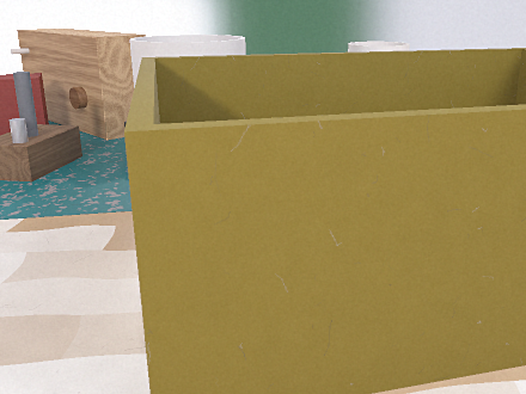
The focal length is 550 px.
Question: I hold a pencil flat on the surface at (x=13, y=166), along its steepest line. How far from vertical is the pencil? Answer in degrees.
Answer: 0 deg

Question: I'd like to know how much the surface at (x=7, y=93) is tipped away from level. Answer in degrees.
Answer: 90 deg

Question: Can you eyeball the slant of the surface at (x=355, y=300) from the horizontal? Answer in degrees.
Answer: 90 deg

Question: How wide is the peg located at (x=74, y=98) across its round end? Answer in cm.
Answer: 2.3 centimeters

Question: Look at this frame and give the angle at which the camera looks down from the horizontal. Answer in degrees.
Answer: 20 deg

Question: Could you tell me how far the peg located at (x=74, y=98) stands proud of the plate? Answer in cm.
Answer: 0.9 centimeters

